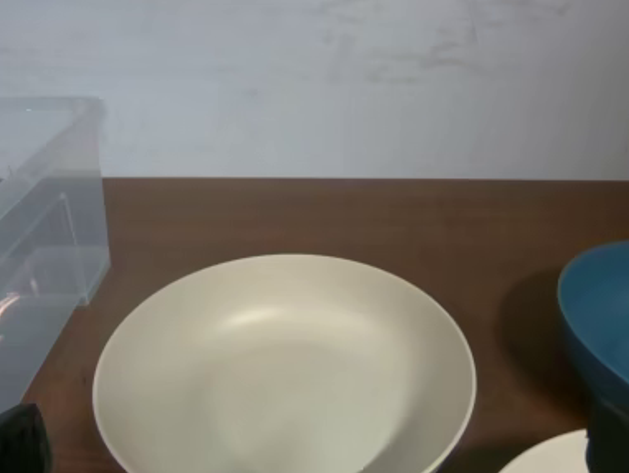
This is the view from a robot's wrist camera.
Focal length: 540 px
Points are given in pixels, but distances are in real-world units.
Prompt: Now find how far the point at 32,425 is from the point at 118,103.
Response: About 56.4cm.

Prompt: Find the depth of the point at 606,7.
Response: Its depth is about 53.1cm.

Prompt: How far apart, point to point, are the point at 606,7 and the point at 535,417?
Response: About 42.7cm apart.

